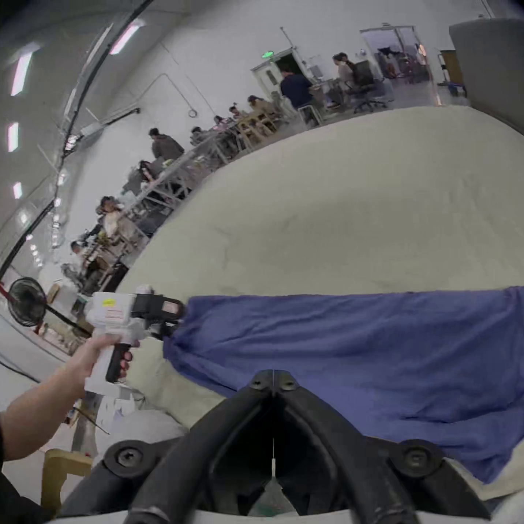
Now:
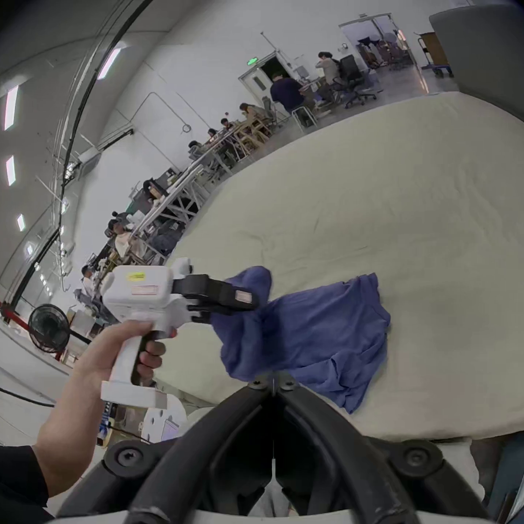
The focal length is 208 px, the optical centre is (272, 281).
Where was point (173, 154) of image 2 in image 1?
[177, 137]
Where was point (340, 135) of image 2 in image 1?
[337, 135]
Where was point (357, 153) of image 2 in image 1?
[349, 154]
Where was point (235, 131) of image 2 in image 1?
[240, 122]
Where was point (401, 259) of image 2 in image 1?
[371, 278]
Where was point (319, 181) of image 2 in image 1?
[302, 179]
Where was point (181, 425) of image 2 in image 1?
[131, 416]
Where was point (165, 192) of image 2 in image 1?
[155, 176]
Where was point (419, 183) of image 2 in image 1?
[410, 192]
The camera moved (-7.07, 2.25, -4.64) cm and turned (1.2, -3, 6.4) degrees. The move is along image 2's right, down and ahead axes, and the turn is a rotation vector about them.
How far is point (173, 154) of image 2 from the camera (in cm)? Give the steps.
In image 1: (177, 137)
Lens distortion: too large to triangulate
Depth: about 702.1 cm
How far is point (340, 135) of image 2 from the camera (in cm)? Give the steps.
In image 1: (337, 135)
Lens distortion: too large to triangulate
Depth: about 83.5 cm
